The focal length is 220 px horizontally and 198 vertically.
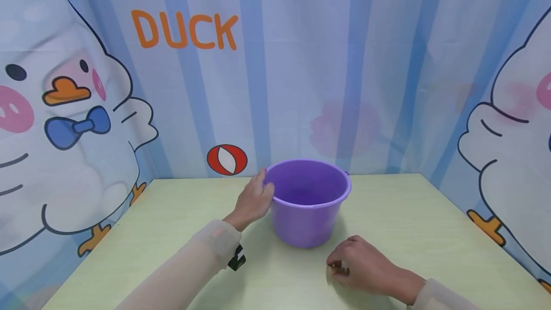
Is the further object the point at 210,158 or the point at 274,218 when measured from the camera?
the point at 210,158

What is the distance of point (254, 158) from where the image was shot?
786 mm

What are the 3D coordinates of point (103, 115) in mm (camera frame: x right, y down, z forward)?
(-425, -109, 549)

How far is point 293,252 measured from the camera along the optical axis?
537mm

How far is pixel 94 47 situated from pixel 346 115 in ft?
2.35

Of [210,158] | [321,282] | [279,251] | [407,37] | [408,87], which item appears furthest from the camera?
[210,158]

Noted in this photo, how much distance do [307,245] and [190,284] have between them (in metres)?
0.31

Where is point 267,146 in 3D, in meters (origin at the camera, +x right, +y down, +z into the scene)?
(-0.028, -0.032, 0.759)

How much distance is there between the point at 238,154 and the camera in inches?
30.76

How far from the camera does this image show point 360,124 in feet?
2.35

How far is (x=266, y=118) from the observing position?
0.71 m

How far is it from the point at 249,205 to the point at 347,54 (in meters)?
0.52

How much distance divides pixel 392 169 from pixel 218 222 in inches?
27.29

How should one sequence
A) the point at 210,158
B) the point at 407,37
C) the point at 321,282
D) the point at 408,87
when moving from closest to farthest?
the point at 321,282, the point at 407,37, the point at 408,87, the point at 210,158

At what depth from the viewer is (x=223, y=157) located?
78.2cm

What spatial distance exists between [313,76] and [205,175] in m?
0.52

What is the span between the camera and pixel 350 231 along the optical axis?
0.59 meters

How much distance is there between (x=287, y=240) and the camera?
21.65 inches

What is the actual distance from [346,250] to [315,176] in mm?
224

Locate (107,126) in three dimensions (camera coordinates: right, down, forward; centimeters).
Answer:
(-42.4, -8.0, 55.8)

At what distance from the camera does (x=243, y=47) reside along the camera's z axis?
23.57 inches

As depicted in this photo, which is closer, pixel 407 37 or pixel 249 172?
pixel 407 37

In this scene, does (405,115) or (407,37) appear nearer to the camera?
(407,37)
